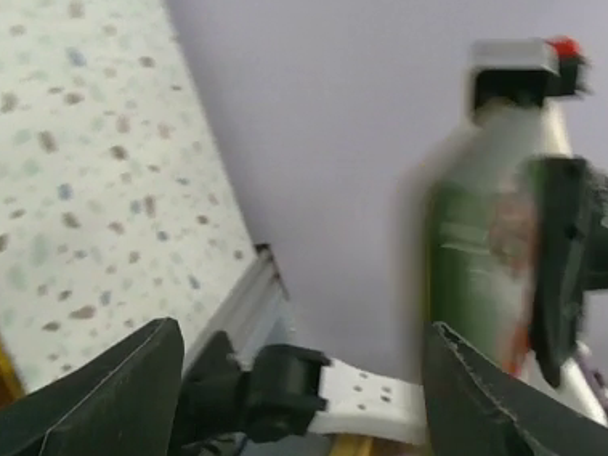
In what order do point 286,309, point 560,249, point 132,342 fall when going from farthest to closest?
point 286,309, point 560,249, point 132,342

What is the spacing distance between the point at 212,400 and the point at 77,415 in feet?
1.90

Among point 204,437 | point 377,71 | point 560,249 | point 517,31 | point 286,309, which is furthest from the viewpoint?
point 286,309

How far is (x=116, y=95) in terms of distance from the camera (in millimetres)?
658

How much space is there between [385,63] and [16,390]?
548mm

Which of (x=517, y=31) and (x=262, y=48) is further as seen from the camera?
(x=262, y=48)

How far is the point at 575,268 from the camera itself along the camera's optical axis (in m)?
0.29

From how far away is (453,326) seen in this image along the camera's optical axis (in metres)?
0.15

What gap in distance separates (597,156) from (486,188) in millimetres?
666

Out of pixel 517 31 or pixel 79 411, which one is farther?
pixel 517 31

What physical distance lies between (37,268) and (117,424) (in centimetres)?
46.1

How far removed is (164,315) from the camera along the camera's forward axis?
66.9 centimetres

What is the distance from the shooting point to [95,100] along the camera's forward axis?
0.62m

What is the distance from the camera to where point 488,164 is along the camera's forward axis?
171 millimetres

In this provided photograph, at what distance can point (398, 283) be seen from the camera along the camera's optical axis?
0.90 m

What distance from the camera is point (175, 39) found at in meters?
0.79

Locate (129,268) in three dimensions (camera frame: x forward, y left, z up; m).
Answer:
(0.630, 0.173, -0.040)

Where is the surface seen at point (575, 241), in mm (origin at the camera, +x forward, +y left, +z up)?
(292, -129, -6)

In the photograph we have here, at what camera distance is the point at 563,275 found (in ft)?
0.91

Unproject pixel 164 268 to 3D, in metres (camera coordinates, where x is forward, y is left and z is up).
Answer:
(0.684, 0.150, -0.044)

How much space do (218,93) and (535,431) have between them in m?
0.81

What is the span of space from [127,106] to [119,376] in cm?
61.2

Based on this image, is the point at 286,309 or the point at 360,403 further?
the point at 286,309
